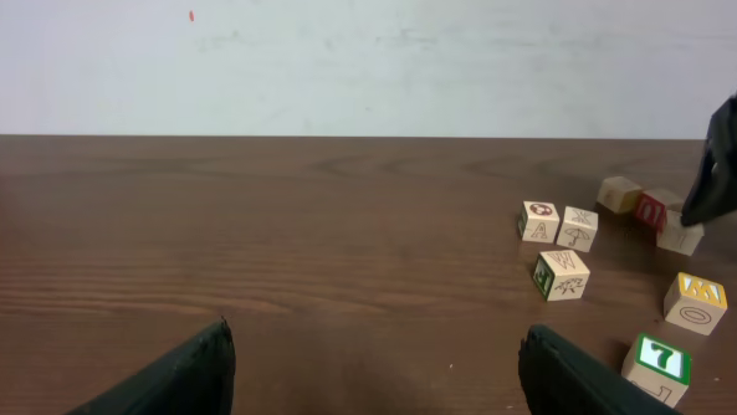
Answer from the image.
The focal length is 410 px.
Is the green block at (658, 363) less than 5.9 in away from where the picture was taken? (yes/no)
no
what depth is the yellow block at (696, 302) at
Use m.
The depth is 0.294 m.
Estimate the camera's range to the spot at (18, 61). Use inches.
Roughly 21.8 in from the viewpoint.
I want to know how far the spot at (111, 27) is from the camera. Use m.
Maybe 0.528 m.
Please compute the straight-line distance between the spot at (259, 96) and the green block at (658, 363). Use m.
It's about 0.537 m.
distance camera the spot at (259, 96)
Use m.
Approximately 0.577 m.
